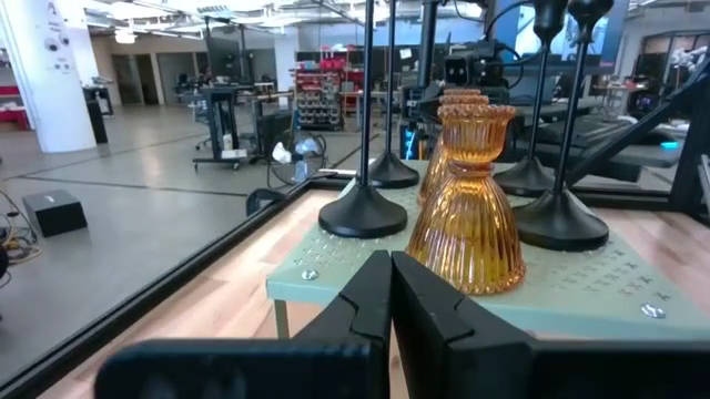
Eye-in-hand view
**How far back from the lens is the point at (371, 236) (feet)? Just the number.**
0.8

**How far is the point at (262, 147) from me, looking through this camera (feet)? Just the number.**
9.8

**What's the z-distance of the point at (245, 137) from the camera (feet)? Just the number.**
10.6

